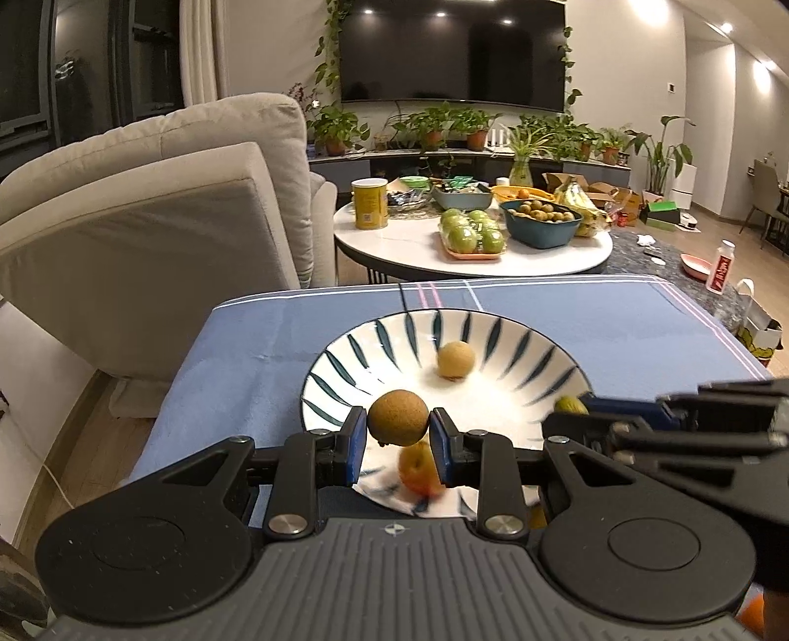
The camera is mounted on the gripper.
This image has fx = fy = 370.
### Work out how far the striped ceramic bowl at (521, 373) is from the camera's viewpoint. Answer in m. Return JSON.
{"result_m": 0.261}

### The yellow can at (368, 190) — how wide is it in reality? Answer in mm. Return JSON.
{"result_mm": 80}

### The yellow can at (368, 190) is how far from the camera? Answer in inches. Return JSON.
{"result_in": 33.7}

